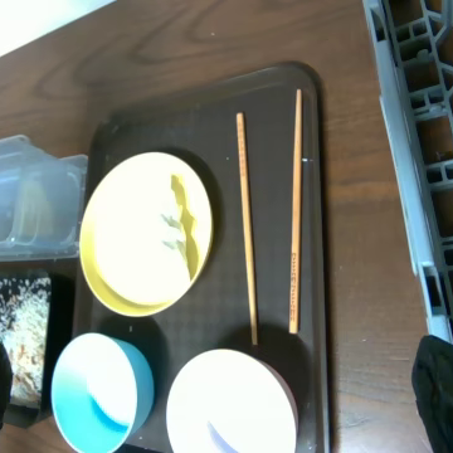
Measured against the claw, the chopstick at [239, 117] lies right.
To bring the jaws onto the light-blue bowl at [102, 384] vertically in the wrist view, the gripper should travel eleven inches down.
